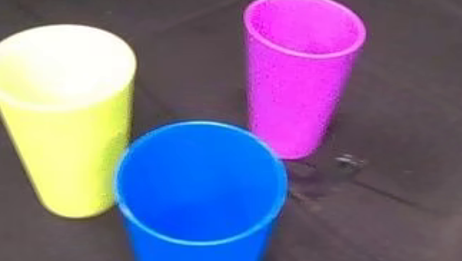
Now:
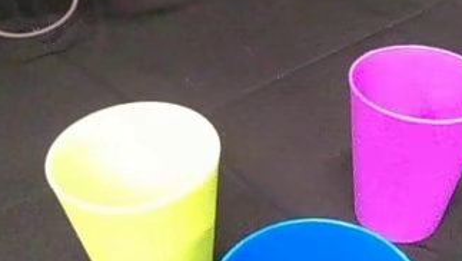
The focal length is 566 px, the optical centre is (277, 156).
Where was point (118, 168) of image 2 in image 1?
[45, 80]
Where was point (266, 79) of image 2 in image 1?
[183, 17]
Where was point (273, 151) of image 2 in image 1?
[185, 80]
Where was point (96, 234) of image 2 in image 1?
[27, 128]
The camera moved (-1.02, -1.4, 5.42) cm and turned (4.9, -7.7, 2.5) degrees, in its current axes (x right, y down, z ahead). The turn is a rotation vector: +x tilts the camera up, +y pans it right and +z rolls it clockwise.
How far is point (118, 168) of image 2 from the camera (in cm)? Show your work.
Same point in image 1: (45, 80)
Lens distortion: small
Without the rotation = (45, 80) rotated by (-4.9, 7.7, -2.5) degrees = (129, 139)
Disparity in y = 139 - 168 = -29 px
Pixels from centre = 139 - 156 = -17 px
Depth = (focal length × move down - pixels from centre × move ahead) / disparity = (566 × (-1.4) - (-17) × 5.42) / (-29) = (-792.4 - (-92.14)) / (-29) = -700.26 / (-29) = 24.1 cm
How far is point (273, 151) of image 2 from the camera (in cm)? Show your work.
Same point in image 1: (185, 80)
Lens distortion: small
Without the rotation = (185, 80) rotated by (-4.9, 7.7, -2.5) degrees = (260, 132)
Disparity in y = 132 - 151 = -19 px
Pixels from centre = 132 - 156 = -24 px
Depth = (focal length × move down - pixels from centre × move ahead) / disparity = (566 × (-1.4) - (-24) × 5.42) / (-19) = (-792.4 - (-130.08)) / (-19) = -662.32 / (-19) = 34.9 cm
